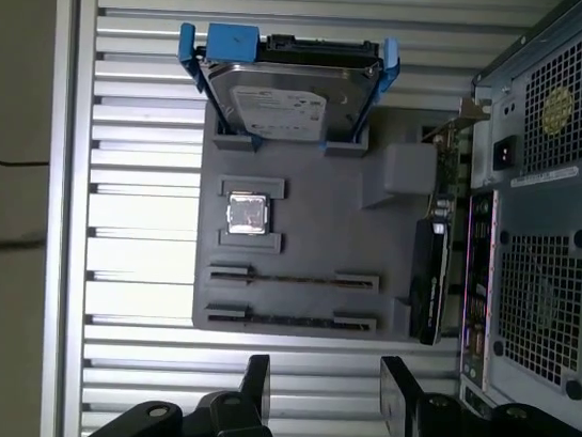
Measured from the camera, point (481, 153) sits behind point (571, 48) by 102 mm.
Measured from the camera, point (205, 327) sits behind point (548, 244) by 114 mm.
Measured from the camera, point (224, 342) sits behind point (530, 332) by 108 mm.
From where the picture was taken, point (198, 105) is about 384 mm away.
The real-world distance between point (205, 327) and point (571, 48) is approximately 341 mm.
